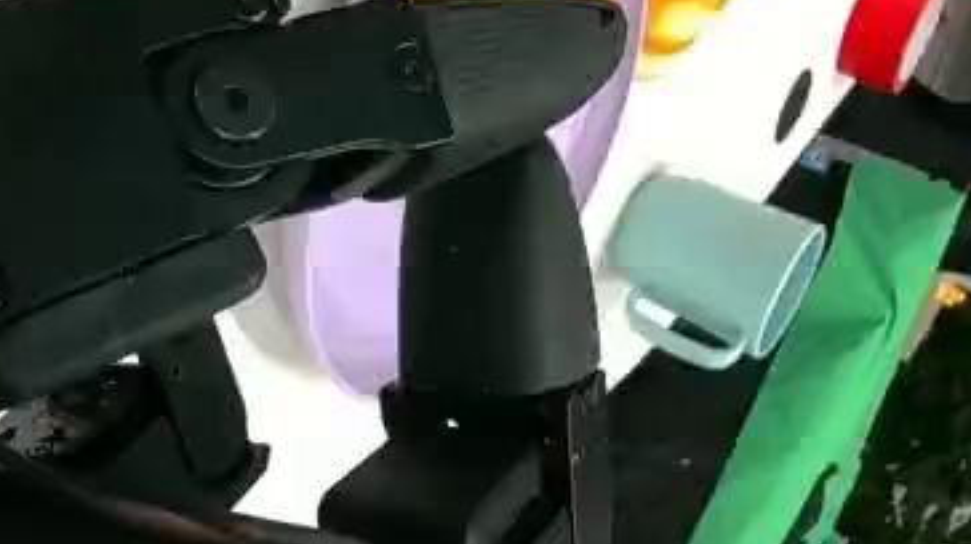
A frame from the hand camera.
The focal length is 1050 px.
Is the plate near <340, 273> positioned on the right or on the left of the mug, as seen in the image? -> left
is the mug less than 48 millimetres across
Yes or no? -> no
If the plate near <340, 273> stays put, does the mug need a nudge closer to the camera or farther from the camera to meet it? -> closer
